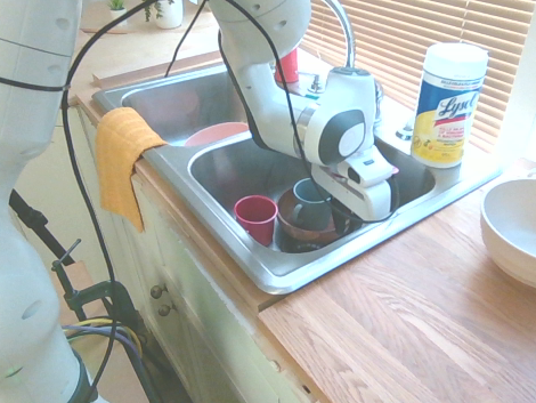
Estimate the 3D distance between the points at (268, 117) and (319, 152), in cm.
10.3
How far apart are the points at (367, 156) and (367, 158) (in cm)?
0.3
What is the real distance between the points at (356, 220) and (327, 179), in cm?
9.5
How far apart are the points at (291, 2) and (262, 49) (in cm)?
6.1
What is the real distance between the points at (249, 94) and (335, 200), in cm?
30.9
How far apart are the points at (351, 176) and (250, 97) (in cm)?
21.7
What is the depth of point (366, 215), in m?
0.780
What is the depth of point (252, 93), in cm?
65.3
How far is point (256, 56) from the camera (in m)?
0.519
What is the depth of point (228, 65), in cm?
60.9
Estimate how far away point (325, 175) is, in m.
0.864
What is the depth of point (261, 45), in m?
0.495
